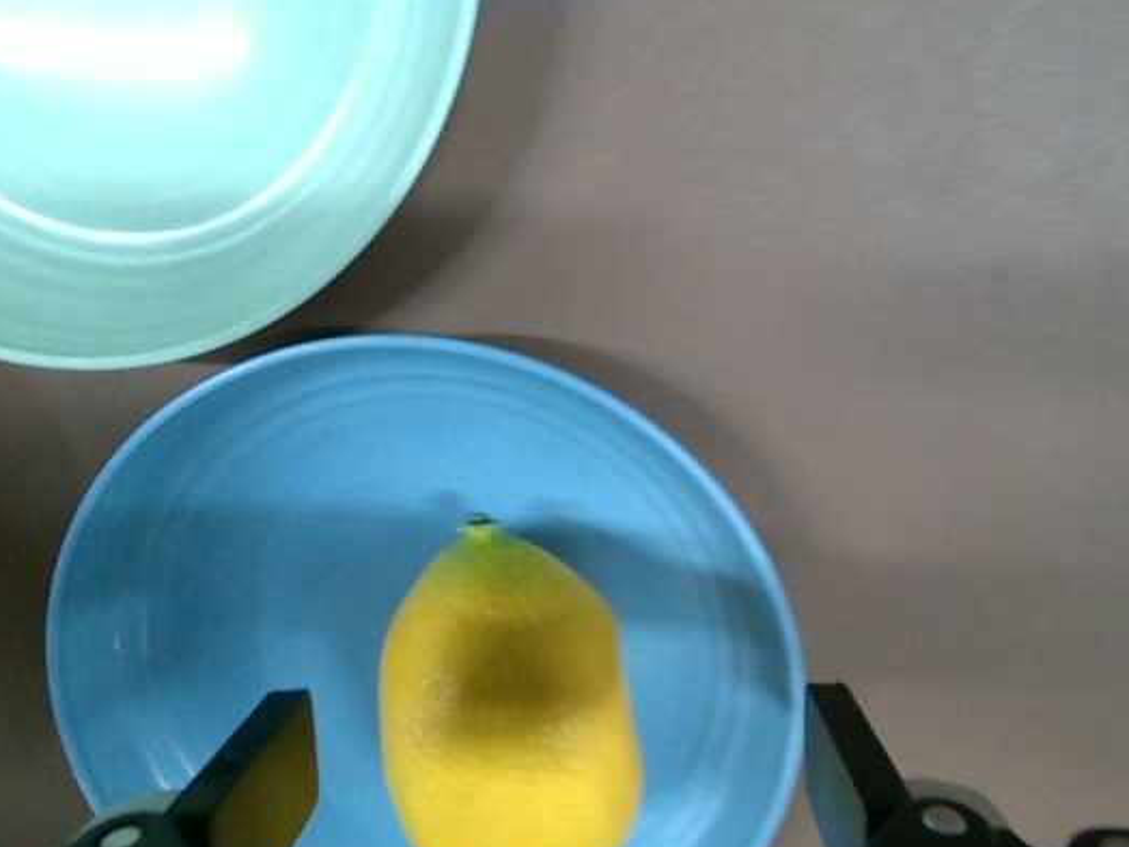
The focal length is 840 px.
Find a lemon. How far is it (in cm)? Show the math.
Position in the image: (509, 716)
Endpoints: (380, 726), (628, 690)
Size in the image = √((628 - 380)² + (726 - 690)²) = 251 px
Real size ≈ 5.5 cm
Depth = focal length · real size / size in the image = 840 · 5.5 / 251 = 18.4 cm
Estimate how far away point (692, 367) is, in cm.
21.3
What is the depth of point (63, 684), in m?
0.210
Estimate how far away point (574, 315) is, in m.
0.211
